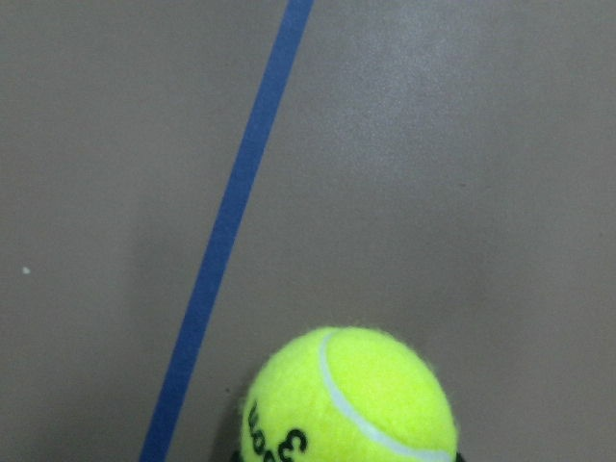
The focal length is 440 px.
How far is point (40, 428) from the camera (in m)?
0.184
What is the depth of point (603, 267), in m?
0.200
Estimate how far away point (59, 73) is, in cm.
18.8
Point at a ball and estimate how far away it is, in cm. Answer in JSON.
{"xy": [345, 395], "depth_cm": 11.6}
